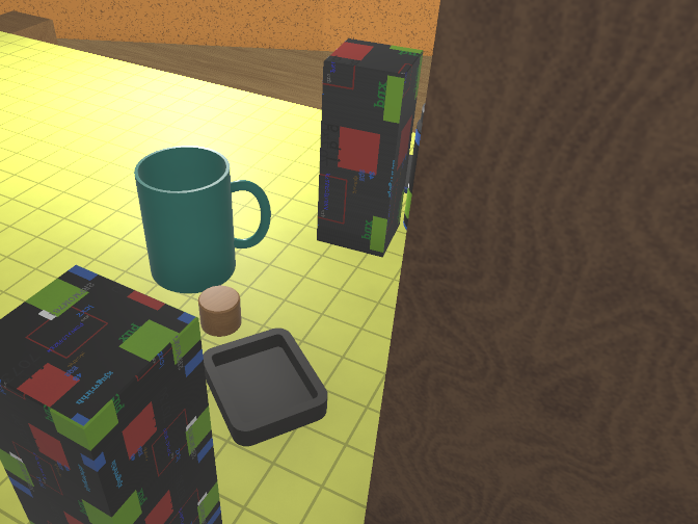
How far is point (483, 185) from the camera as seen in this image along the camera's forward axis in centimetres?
24.6

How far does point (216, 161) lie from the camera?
592 mm

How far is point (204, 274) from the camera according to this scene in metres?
0.590

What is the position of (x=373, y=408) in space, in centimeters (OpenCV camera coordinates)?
(1.9, 11.7, 50.7)

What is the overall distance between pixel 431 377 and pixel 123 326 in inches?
5.92

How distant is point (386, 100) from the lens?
559mm

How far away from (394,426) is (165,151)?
1.194ft

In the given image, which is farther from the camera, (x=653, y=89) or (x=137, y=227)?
(x=137, y=227)

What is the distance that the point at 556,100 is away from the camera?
0.704 feet

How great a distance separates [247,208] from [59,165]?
0.844 feet

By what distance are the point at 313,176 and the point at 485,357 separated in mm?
527

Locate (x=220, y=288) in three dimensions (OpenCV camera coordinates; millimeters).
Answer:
(-115, 24, 561)

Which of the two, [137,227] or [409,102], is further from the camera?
[137,227]

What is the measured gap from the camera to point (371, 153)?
23.42 inches

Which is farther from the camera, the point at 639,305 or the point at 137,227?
the point at 137,227

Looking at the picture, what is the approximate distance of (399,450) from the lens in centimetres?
36.2

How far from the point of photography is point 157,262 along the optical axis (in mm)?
586

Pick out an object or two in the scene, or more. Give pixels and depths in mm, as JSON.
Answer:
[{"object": "box", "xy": [366, 142], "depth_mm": 590}, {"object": "cylinder", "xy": [219, 311], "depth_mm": 538}, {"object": "mug", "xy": [192, 217], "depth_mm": 548}, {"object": "tray", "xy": [264, 386], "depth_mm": 512}]
